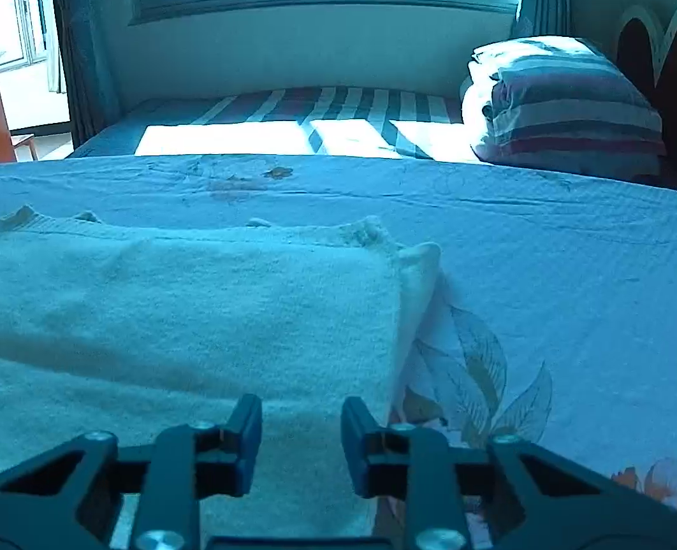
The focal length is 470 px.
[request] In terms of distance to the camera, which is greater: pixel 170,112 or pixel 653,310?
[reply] pixel 170,112
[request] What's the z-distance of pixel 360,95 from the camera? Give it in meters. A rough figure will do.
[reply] 1.8
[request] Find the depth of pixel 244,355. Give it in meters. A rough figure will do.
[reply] 0.2
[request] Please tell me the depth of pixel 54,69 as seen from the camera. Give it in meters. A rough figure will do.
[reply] 3.4
